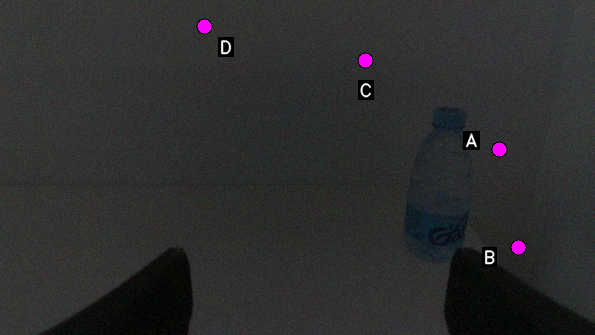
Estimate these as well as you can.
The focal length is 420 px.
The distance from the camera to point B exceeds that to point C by 10.9 centimeters.
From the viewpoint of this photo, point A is 63.1 centimeters away.
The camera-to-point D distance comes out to 57.2 centimeters.
